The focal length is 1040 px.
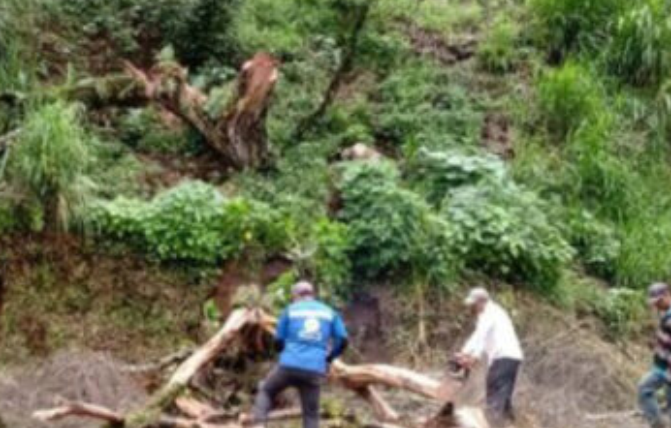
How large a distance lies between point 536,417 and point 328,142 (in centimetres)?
637

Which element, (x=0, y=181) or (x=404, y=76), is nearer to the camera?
(x=0, y=181)

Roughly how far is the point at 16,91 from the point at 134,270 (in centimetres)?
311

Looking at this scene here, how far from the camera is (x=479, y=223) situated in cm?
1378

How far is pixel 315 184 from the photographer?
14.0 m

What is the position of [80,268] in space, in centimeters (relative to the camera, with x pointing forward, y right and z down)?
(1227, -306, 65)

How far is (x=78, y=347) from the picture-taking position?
11666 mm

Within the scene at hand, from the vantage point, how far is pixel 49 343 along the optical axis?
11.8 m

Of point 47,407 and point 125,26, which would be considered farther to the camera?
point 125,26

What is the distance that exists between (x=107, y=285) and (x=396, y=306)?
3.57m

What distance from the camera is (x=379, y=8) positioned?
18795 millimetres

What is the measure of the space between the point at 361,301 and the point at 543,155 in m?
5.01

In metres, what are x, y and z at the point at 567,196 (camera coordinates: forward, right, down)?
(16.10, 3.47, -0.24)

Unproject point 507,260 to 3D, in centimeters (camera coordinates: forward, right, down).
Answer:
(1374, 222, 62)

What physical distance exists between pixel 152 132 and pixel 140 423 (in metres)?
7.17

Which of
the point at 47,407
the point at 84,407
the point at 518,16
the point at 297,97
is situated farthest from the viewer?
the point at 518,16

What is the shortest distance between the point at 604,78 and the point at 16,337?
11.3 meters

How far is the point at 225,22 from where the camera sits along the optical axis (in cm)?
1646

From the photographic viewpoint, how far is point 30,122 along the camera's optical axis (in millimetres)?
12026

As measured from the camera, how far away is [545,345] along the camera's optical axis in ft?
41.8

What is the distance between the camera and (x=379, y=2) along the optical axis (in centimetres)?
1837

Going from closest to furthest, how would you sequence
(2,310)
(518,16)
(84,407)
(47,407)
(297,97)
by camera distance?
(84,407)
(47,407)
(2,310)
(297,97)
(518,16)

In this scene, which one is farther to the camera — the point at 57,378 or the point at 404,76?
the point at 404,76
